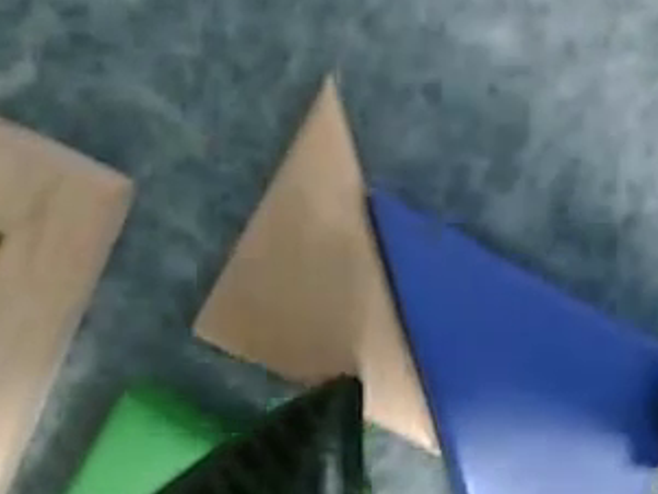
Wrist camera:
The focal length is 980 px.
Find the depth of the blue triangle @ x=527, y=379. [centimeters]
11.5cm
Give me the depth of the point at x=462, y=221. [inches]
4.8in
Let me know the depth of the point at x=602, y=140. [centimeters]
11.9cm
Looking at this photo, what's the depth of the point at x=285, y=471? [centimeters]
10.7cm
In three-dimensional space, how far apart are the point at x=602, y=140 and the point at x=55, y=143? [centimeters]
6.7cm
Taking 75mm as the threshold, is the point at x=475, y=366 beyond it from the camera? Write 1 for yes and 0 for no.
1
